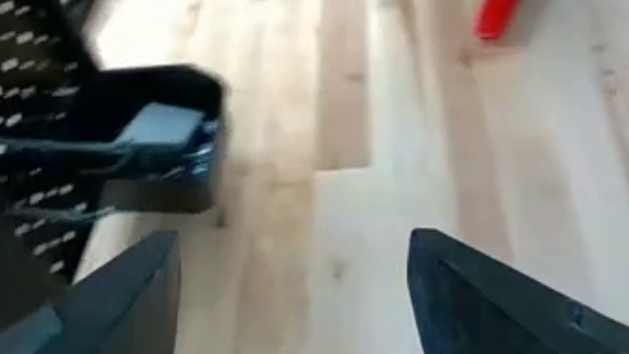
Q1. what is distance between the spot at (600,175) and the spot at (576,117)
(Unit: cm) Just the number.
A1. 5

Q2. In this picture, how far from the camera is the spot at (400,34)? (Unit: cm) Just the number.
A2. 54

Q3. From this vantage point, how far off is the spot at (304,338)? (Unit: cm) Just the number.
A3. 39

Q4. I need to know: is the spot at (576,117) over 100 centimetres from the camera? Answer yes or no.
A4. no

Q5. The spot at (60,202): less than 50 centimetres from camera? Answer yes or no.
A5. yes

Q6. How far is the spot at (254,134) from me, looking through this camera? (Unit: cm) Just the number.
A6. 51

